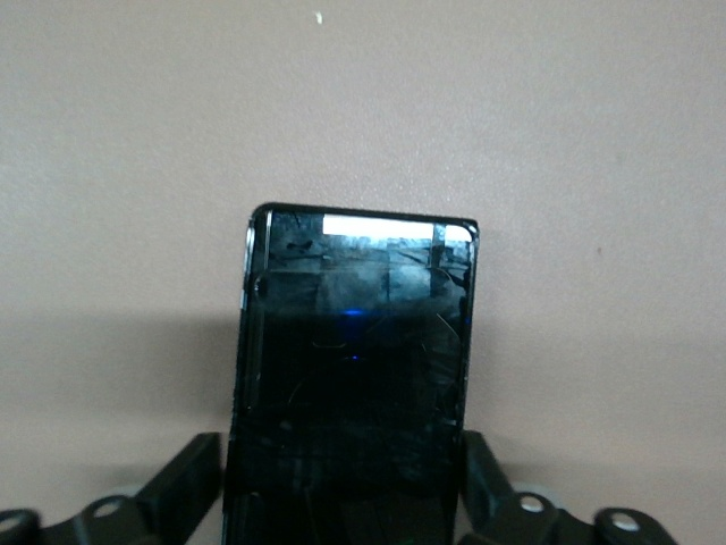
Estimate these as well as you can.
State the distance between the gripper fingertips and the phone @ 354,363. 5.2 cm
